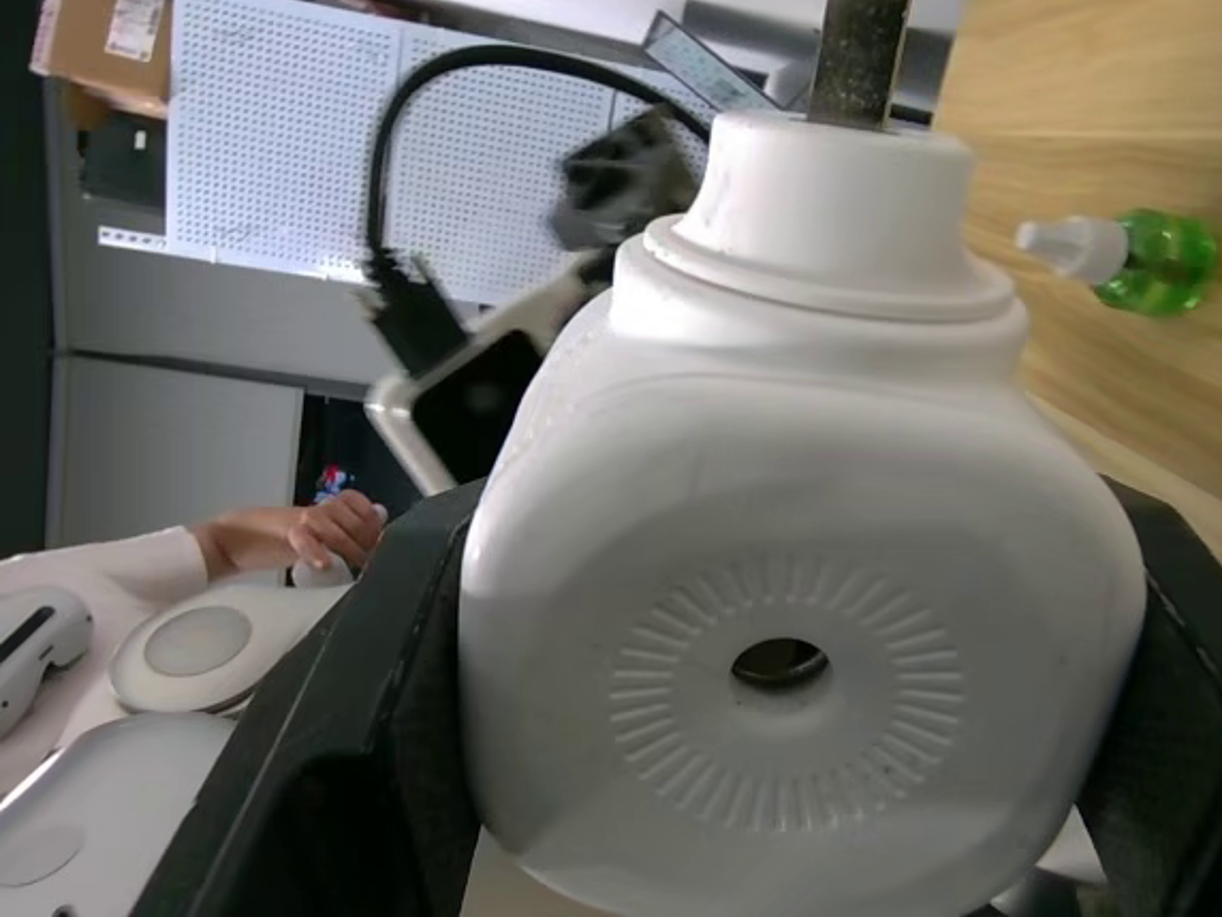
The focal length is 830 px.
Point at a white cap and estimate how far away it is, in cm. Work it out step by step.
Pixel: (1084, 249)
Edge pixels: (1019, 227), (1125, 259)
Size in the image = √((1125 − 1019)² + (259 − 227)²) = 111 px
True size ≈ 4.7 cm
Distance from the camera = focal length × true size ÷ size in the image = 830 × 4.7 ÷ 111 = 35.1 cm
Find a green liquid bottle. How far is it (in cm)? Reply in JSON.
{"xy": [1146, 259], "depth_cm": 35.2}
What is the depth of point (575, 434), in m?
0.063
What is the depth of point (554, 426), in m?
0.066
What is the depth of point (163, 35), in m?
1.446
